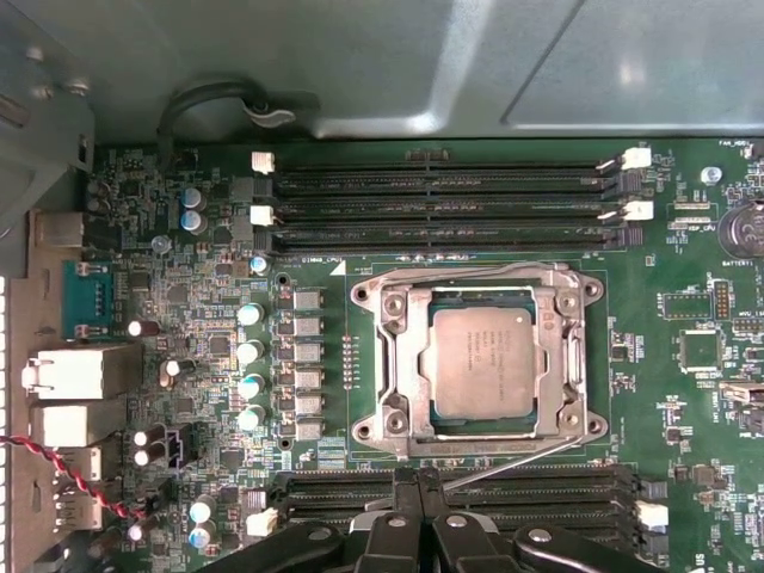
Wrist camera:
distance from camera to the cpu? 184 mm
How wide do my fingers need to spread to hold the cpu? 45 mm
